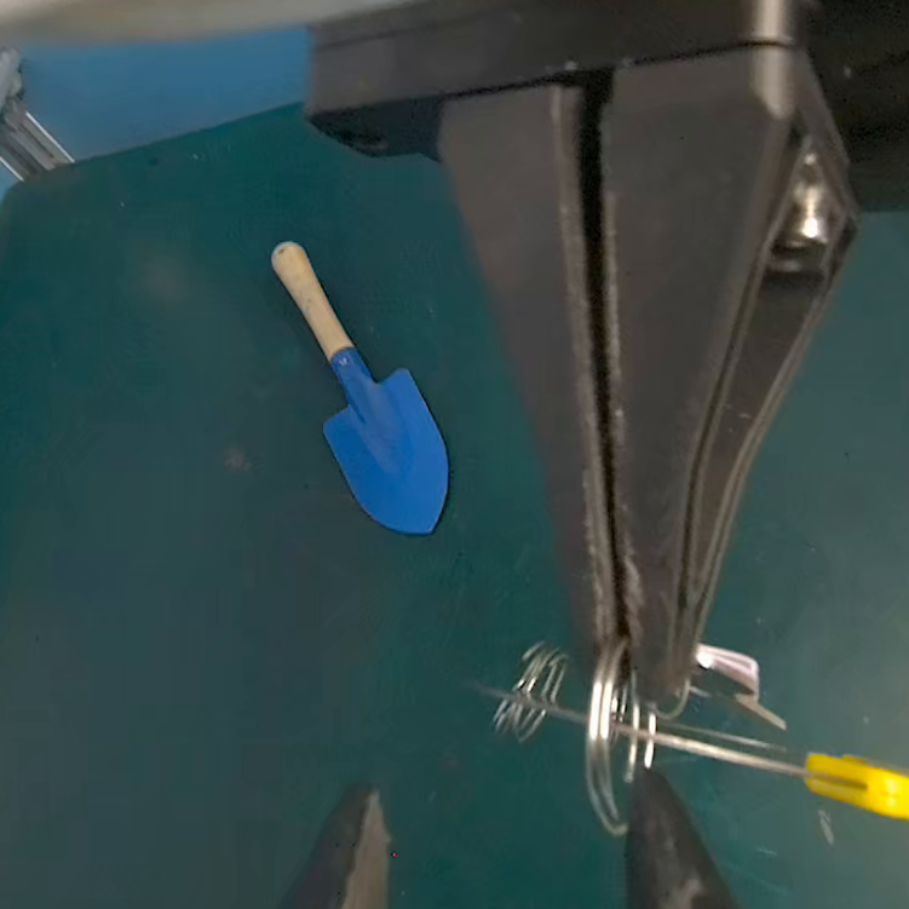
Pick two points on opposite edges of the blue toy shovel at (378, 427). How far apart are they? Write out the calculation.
Physical span ≈ 20.1 cm
Edges: (289, 242), (429, 532)
Span in the image = sqrt((429 - 289)^2 + (532 - 242)^2) = 322 px
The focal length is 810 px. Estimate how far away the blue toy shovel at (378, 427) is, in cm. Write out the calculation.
Distance from the camera = focal length * physical span / span in the image = 810 * 20.1 / 322 = 50.6 cm
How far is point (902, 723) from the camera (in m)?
0.339
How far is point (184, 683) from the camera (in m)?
0.439
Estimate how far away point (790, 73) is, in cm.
9.7
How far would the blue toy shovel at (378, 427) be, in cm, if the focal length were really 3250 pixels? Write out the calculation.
Distance from the camera = focal length * physical span / span in the image = 3250 * 20.1 / 322 = 202.9 cm
